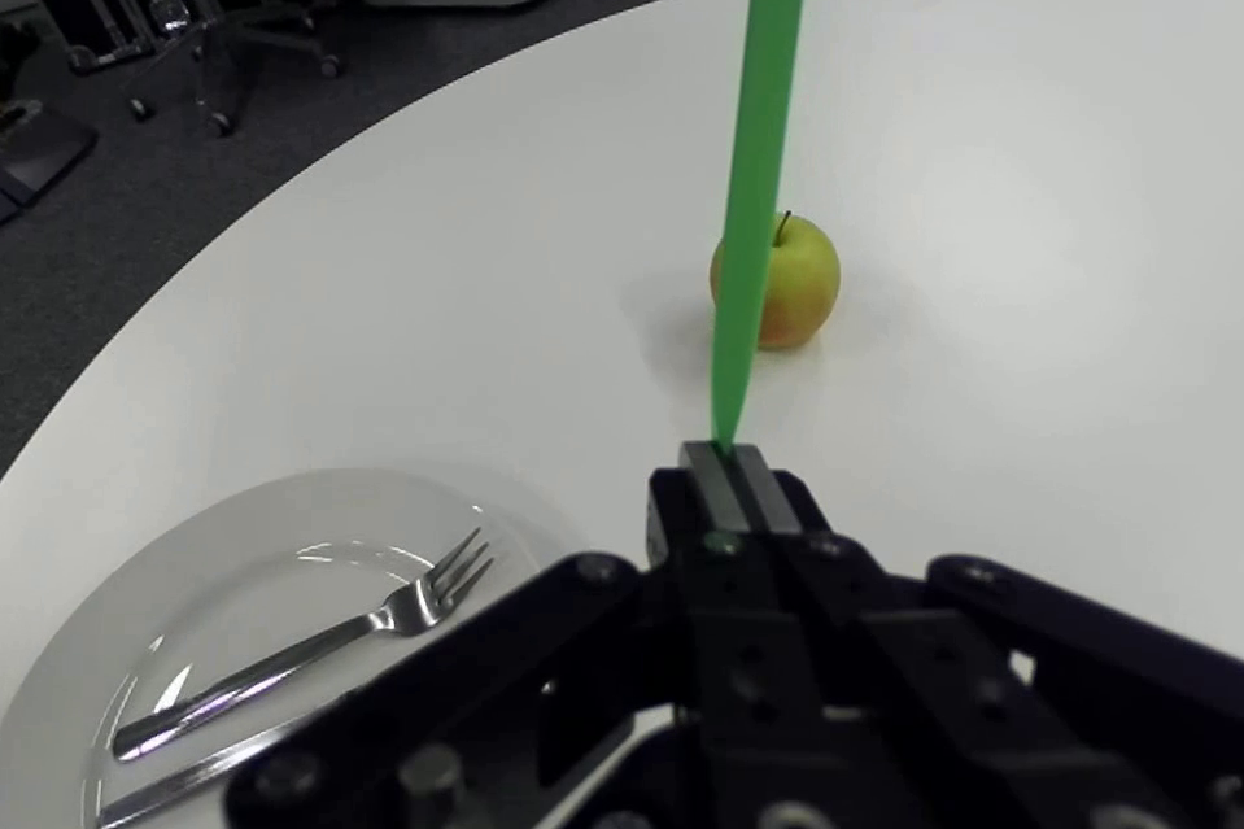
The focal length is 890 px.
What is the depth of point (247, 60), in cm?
276.1
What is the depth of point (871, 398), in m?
0.45
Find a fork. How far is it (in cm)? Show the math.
Position in the image: (419, 605)
Endpoints: (127, 761), (489, 558)
Size in pixels = sqrt((489 - 127)^2 + (761 - 558)^2) = 415 px
Real size ≈ 17.7 cm
Distance = focal length * real size / size in pixels = 890 * 17.7 / 415 = 38.0 cm
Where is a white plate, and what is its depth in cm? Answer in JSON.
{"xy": [286, 559], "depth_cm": 44.1}
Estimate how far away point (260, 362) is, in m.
0.58
